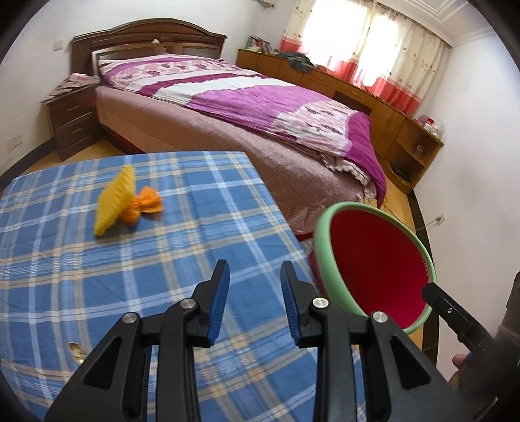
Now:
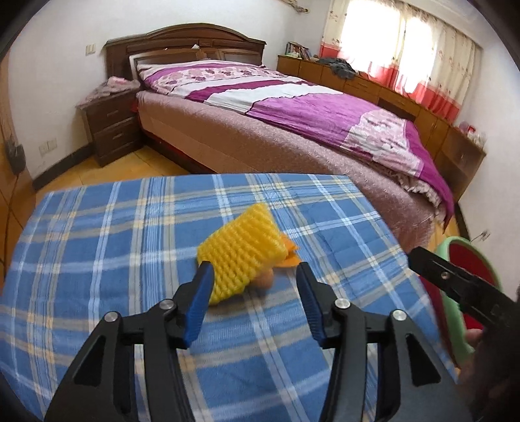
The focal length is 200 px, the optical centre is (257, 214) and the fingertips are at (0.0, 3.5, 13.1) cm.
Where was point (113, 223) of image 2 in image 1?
[56, 192]
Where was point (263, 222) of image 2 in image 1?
[125, 176]
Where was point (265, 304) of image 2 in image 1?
[132, 237]
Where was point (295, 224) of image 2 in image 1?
[172, 187]
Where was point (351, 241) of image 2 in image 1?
[219, 199]
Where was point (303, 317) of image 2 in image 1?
[155, 249]
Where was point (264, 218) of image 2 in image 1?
[127, 174]
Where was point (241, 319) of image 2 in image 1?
[114, 246]
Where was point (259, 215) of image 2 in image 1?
[124, 172]
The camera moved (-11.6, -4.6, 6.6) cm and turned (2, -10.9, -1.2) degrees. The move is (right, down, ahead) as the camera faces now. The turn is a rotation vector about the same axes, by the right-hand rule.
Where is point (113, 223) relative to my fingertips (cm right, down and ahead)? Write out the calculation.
Same point in image 1: (56, 192)
Lens distortion: too large to triangulate
Depth ≈ 19.3 cm
Right of the camera ≈ -17.2 cm
Down from the camera ≈ 1.1 cm
From the fingertips = (right, down, depth) - fingertips = (-17.2, 1.1, 19.3) - (0.0, 3.5, 13.1) = (-17.2, -2.4, 6.2) cm
Would the fingertips close on that exact spot? no
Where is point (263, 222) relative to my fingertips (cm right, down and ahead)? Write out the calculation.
Same point in image 1: (125, 176)
Lens distortion: too large to triangulate
Depth ≈ 15.0 cm
Right of the camera = (x - centre x) · depth / focal length = (263 - 257) · 15.0 / 200 = 0.5 cm
Down from the camera = (y - centre y) · depth / focal length = (222 - 214) · 15.0 / 200 = 0.6 cm
From the fingertips = (right, down, depth) - fingertips = (0.5, 0.6, 15.0) - (0.0, 3.5, 13.1) = (0.5, -2.9, 1.9) cm
Would the fingertips close on that exact spot? no
